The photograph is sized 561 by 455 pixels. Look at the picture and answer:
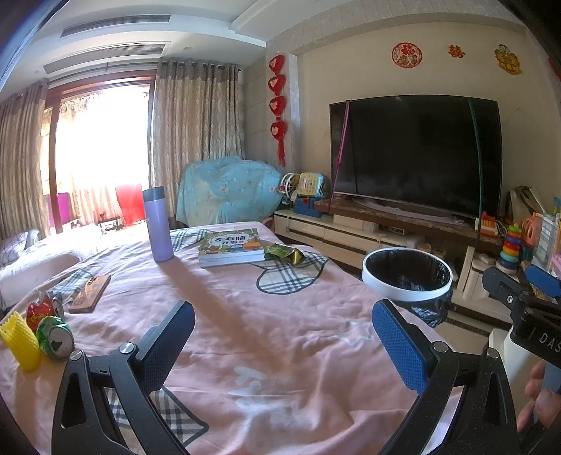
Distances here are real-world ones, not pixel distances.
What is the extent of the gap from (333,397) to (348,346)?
0.079 m

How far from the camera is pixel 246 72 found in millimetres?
2187

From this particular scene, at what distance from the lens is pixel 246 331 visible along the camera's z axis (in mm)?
283

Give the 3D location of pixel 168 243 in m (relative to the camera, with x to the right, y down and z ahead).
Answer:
(-0.310, 0.008, 0.525)

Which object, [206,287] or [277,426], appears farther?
[206,287]

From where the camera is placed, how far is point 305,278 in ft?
1.379

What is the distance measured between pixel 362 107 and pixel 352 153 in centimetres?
34.6

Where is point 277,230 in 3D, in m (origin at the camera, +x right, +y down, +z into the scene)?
(-0.054, -0.086, 1.866)

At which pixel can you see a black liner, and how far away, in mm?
(407, 277), 435 mm

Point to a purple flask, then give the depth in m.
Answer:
(158, 224), 0.491 m

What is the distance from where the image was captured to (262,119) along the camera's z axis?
7.203 ft

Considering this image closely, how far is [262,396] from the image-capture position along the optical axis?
0.182m

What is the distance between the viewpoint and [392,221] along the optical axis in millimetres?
1095

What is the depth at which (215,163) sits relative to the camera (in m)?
2.144

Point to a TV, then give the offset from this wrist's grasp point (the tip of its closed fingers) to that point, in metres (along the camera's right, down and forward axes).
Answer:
(417,154), offset (0.796, -0.548, 0.909)

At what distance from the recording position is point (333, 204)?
1.445 meters

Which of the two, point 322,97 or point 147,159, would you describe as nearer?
point 322,97

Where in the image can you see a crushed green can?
(54, 336)

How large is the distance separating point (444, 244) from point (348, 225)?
63.6 cm

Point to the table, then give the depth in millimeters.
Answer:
(245, 315), 319 millimeters

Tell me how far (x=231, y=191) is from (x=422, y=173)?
1503 mm

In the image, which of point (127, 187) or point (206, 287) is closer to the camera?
point (206, 287)

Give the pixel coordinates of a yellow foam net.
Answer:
[21, 345]
